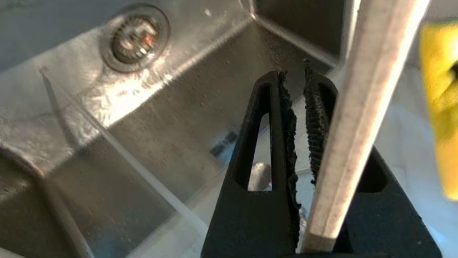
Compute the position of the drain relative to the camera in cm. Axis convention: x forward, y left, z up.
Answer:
[54.5, 19.1, 9.4]
